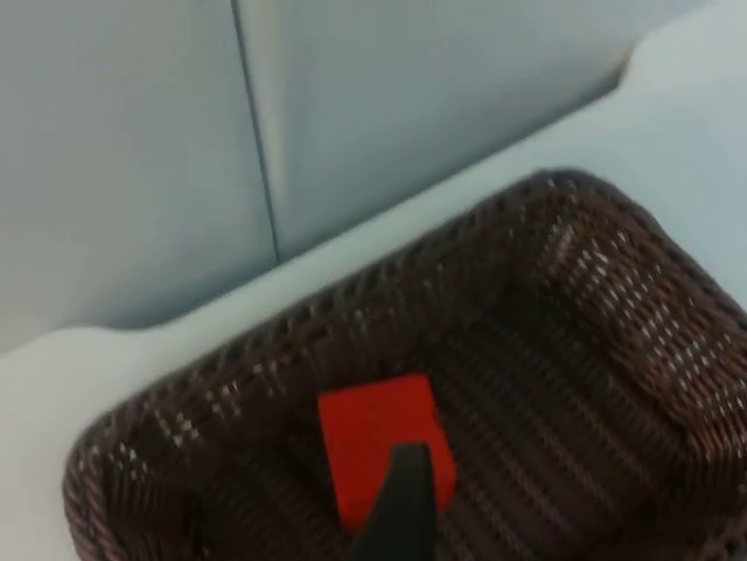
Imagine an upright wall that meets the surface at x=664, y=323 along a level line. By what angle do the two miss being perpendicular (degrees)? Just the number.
65
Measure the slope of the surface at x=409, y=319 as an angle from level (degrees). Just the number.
69
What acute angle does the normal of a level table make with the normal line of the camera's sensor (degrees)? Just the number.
28
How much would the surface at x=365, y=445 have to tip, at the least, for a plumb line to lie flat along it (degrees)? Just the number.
87
